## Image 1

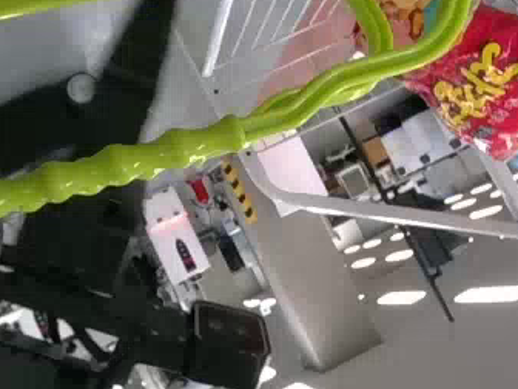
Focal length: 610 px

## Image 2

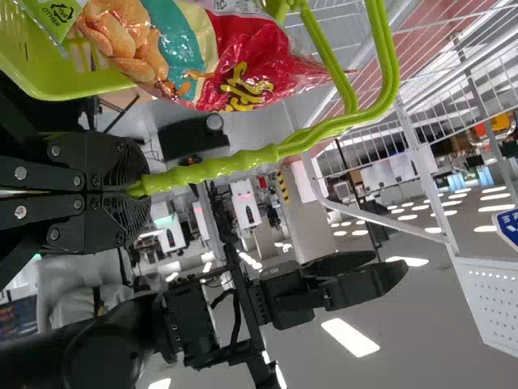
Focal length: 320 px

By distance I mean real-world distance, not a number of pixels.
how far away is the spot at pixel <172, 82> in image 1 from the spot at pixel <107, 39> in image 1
762 millimeters
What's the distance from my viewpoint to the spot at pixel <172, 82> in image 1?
3233 millimeters
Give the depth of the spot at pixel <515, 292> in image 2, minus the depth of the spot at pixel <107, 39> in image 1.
-1977 millimeters
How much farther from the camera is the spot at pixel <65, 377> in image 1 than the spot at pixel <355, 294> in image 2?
45 millimeters
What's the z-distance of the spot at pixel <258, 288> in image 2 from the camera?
338 millimeters
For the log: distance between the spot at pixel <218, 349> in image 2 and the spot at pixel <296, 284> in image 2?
114 millimeters
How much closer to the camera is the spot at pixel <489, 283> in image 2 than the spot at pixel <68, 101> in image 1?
2021 millimeters
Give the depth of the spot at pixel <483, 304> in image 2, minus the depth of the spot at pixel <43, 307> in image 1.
283 millimeters
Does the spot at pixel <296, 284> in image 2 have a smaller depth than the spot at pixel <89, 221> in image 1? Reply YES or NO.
NO
